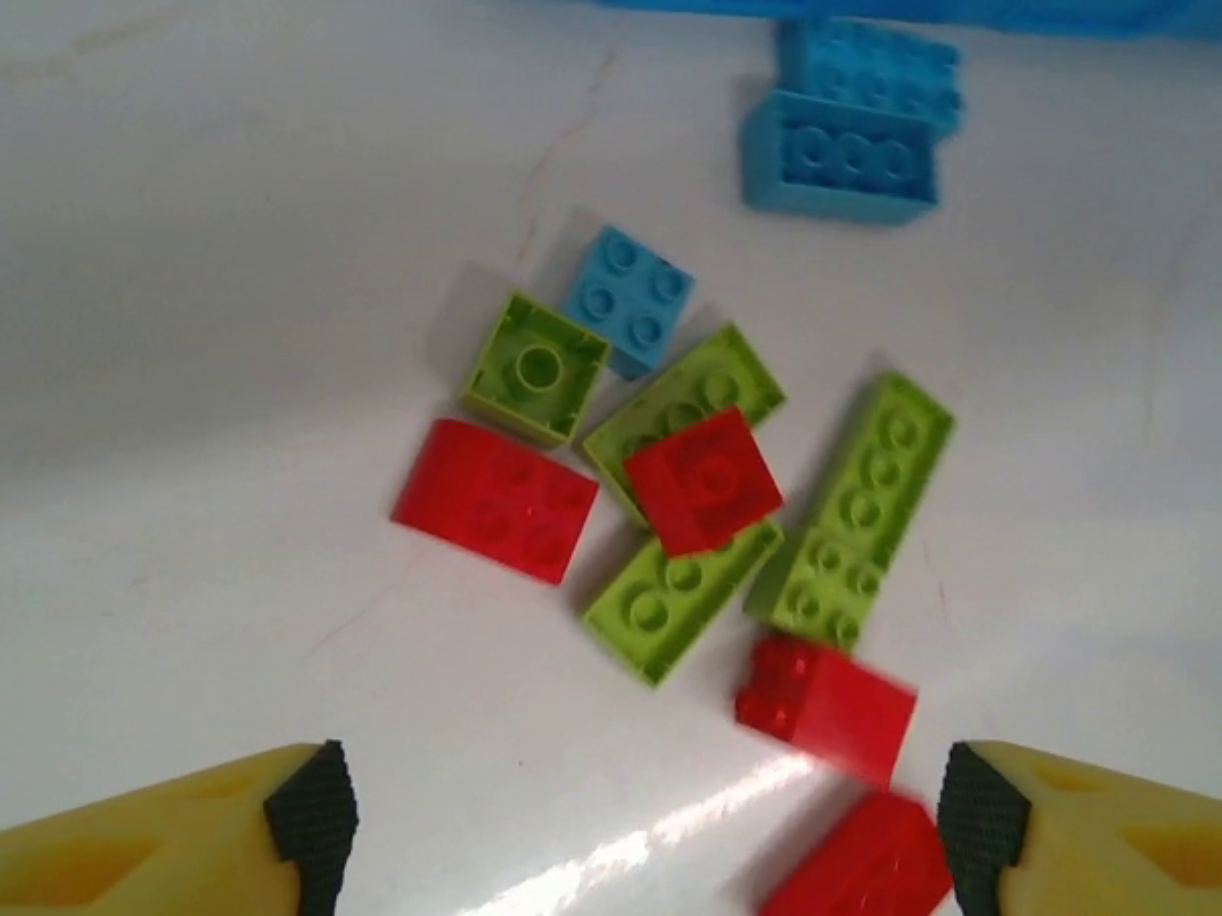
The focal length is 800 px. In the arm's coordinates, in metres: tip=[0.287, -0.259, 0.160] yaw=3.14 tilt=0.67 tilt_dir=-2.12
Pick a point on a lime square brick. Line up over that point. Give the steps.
Lime square brick: pixel (536, 373)
Going straight down, the gripper lands at: (451, 663)
Gap right in the image ≈ 0.020 m
Gap up in the image ≈ 0.081 m
Image right, in the arm's axes = (cos(yaw), sin(yaw)) = (cos(3.14), sin(3.14)) = (-1.000, 0.002)
Image up, in the arm's axes = (-sin(yaw), cos(yaw)) = (-0.002, -1.000)
Move = gap right × image right + gap up × image up = 0.020 × (-1.000, 0.002) + 0.081 × (-0.002, -1.000) = (-0.020, -0.081) m
Target = tip + move = (0.287, -0.259) + (-0.020, -0.081) = (0.267, -0.340) m
Length of the move = √((-0.020)² + (-0.081)²) = 0.083 m
Already lined up (within 0.02 m)? 0.083 ≥ 0.02, so no
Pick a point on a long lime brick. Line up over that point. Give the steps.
Long lime brick: pixel (661, 598)
Going straight down, the gripper lands at: (451, 663)
Gap right in the image ≈ 0.058 m
Gap up in the image ≈ 0.017 m
Image right, in the arm's axes = (cos(yaw), sin(yaw)) = (cos(3.14), sin(3.14)) = (-1.000, 0.002)
Image up, in the arm's axes = (-sin(yaw), cos(yaw)) = (-0.002, -1.000)
Move = gap right × image right + gap up × image up = 0.058 × (-1.000, 0.002) + 0.017 × (-0.002, -1.000) = (-0.058, -0.017) m
Target = tip + move = (0.287, -0.259) + (-0.058, -0.017) = (0.229, -0.276) m
Length of the move = √((-0.058)² + (-0.017)²) = 0.060 m
Already lined up (within 0.02 m)? 0.060 ≥ 0.02, so no
